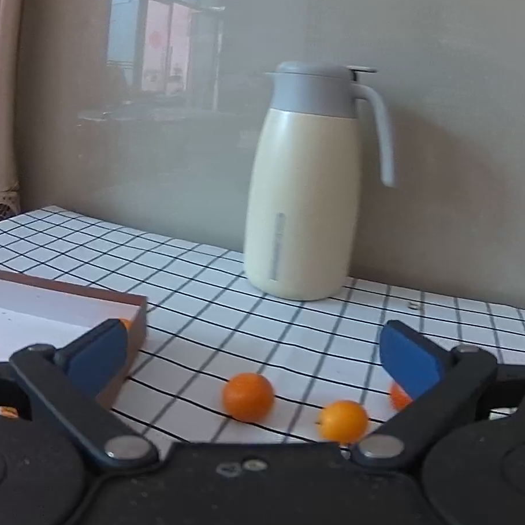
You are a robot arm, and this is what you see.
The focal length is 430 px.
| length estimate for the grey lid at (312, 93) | 8.9 cm |
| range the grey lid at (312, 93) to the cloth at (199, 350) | 29.3 cm |
